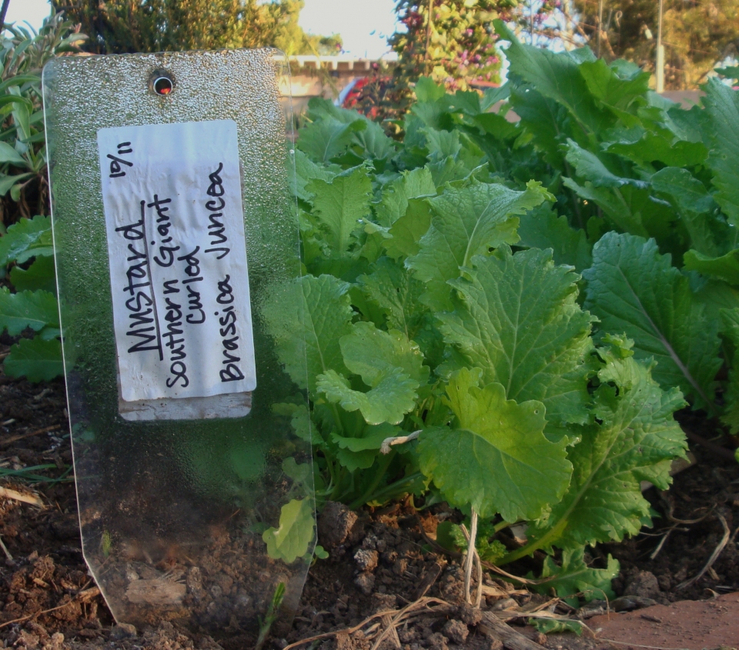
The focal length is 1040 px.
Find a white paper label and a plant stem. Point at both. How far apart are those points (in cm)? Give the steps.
White paper label: at (178, 258), depth: about 37.6 cm
Plant stem: at (470, 555), depth: about 39.6 cm
Difference in the image plane: about 15.5 cm
Depth difference = 39.6 - 37.6 = 2.0 cm
Straight-line distance = sqrt(difference in the image plane^2 + depth difference^2) = sqrt(15.5^2 + 2.0^2) = 15.6 cm
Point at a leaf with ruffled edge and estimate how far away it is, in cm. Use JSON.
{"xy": [615, 460], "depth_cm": 44.1}
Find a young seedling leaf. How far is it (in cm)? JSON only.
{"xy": [494, 453], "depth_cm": 38.9}
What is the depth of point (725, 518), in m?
0.488
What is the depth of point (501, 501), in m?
0.382
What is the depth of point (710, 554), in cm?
47.2
